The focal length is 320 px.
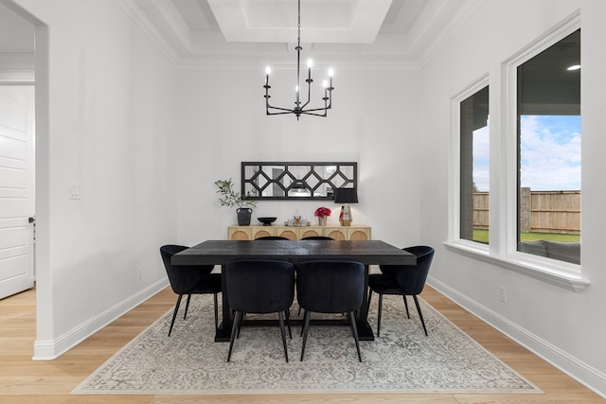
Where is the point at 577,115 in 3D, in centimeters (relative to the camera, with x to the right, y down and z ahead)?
(194, -61, 227)

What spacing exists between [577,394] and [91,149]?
400 cm

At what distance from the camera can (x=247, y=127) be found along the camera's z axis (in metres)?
4.92

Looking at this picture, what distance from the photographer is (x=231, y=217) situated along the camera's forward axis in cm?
489

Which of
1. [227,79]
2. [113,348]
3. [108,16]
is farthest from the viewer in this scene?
[227,79]

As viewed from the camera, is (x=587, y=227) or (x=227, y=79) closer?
(x=587, y=227)

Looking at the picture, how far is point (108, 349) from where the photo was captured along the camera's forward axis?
8.27 ft

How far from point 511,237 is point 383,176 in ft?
7.45

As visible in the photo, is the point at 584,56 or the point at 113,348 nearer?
the point at 584,56

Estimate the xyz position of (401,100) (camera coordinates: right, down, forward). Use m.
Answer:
(1.52, -1.57, 4.95)

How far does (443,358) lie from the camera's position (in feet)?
7.79

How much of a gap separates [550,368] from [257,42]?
466cm

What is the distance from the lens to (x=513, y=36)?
8.96 feet

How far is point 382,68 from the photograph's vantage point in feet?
16.2

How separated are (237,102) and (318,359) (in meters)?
3.88

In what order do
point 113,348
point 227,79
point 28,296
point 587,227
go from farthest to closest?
1. point 227,79
2. point 28,296
3. point 113,348
4. point 587,227

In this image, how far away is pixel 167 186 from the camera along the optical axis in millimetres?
4496

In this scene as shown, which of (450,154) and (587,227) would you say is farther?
(450,154)

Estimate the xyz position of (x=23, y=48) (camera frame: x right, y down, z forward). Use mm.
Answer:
(-3417, -1873, 3900)

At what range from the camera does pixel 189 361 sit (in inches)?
91.4

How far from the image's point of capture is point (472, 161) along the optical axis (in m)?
3.68

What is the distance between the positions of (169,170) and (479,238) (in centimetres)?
409

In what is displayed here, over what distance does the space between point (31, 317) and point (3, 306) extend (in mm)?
689
